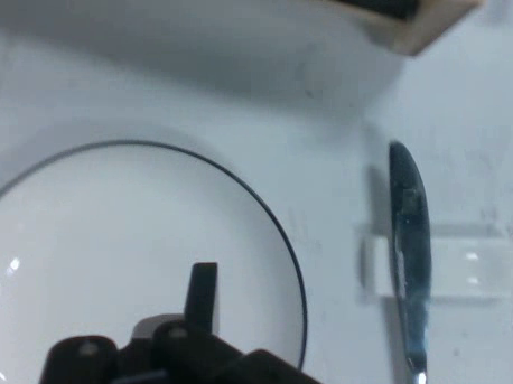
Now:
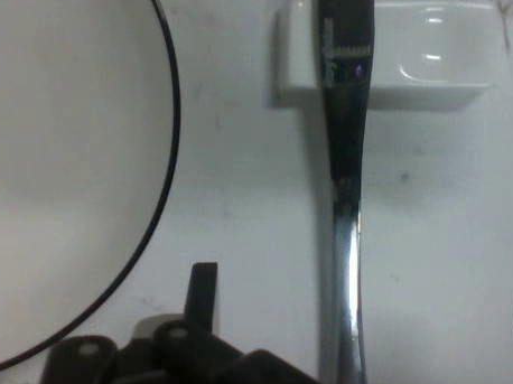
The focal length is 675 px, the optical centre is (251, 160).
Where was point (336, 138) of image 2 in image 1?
[408, 329]
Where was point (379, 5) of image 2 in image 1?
[433, 240]
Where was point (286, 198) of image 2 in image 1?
[373, 369]
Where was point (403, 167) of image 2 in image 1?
[454, 346]
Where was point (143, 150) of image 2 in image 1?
[276, 337]
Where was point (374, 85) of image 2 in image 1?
[433, 295]
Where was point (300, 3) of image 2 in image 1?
[381, 240]
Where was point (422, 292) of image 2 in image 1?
out of view
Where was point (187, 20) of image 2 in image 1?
[303, 246]
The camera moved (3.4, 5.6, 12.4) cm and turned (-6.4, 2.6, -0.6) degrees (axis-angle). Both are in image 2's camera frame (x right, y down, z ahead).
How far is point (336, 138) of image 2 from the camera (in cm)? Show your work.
Same point in image 1: (408, 329)
Lens distortion: small
With the camera's turn undone = (408, 329) rotated by (6.4, -2.6, 0.6) degrees = (372, 251)
Shift in y = 251 − 138 = 113 px
Pixels from centre = 251 − 160 = 91 px
Depth = (focal length × move down − pixels from centre × move ahead) / shift = (675 × 5.6 − 91 × 12.4) / 113 = (3780 − 1128.4) / 113 = 2651.6 / 113 = 23.5 cm
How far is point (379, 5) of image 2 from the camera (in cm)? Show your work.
Same point in image 1: (433, 240)
Lens distortion: small
With the camera's turn undone = (433, 240) rotated by (6.4, -2.6, 0.6) degrees = (399, 165)
Shift in y = 165 − 5 = 160 px
Pixels from centre = 165 − 160 = 5 px
Depth = (focal length × move down − pixels from centre × move ahead) / shift = (675 × 5.6 − 5 × 12.4) / 160 = (3780 − 62) / 160 = 3718 / 160 = 23.2 cm
